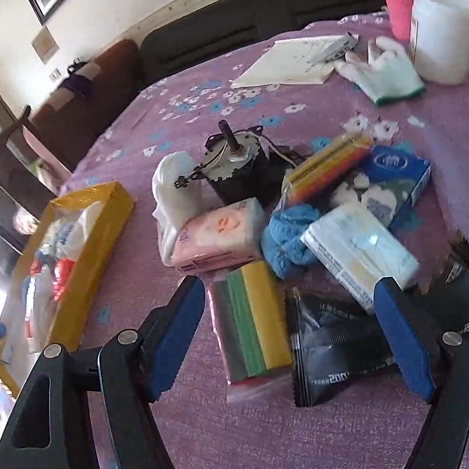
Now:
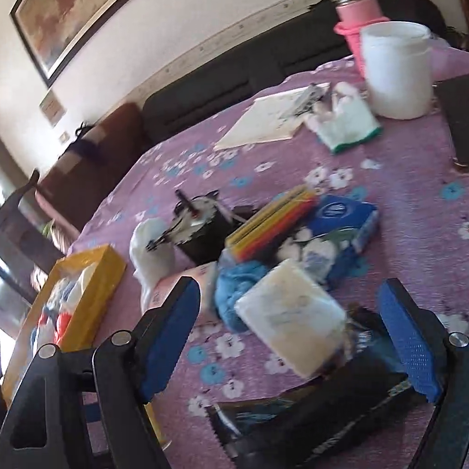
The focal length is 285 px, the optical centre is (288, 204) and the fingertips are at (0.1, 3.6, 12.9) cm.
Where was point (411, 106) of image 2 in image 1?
[455, 74]
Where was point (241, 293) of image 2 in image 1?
[299, 235]
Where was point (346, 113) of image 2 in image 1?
[390, 68]
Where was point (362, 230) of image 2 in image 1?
[418, 184]
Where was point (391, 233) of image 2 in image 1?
[442, 190]
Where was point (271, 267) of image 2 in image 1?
[324, 211]
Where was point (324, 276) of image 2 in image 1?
[388, 223]
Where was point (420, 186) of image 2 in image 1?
[464, 151]
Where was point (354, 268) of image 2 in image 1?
[407, 220]
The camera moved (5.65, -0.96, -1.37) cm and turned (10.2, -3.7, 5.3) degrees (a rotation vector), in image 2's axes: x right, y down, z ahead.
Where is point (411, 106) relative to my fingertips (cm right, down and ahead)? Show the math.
In image 1: (455, 74)
Lens distortion: too large to triangulate
Depth by eye ≈ 29.8 cm
Right of the camera ≈ 14.5 cm
Down from the camera ≈ -11.4 cm
From the fingertips = (right, down, depth) - fingertips = (14.5, -11.4, 29.8) - (0.1, 3.6, 12.9) = (14.4, -15.0, 16.9) cm
Between the fingers? no
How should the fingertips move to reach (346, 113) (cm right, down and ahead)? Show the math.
In image 1: (390, 68)
Lens distortion: too large to triangulate
Depth by eye ≈ 32.2 cm
Right of the camera ≈ 6.9 cm
Down from the camera ≈ -10.8 cm
From the fingertips = (right, down, depth) - fingertips = (6.9, -10.8, 32.2) - (0.1, 3.6, 12.9) = (6.8, -14.4, 19.3) cm
Between the fingers? no
